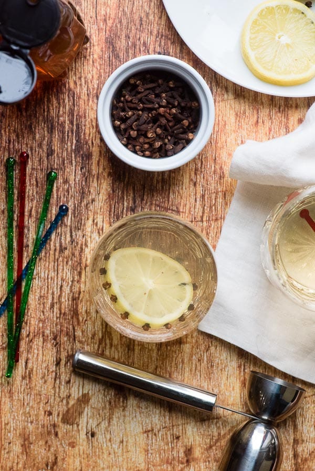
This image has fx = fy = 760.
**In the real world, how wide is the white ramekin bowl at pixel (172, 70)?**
82mm

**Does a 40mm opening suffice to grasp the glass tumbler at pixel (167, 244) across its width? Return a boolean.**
false

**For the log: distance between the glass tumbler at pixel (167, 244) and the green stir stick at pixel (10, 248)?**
115mm

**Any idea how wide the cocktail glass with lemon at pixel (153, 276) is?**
90mm

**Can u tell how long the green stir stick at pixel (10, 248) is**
149mm

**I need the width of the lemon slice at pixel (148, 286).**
65mm

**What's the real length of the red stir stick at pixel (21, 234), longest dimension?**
155mm

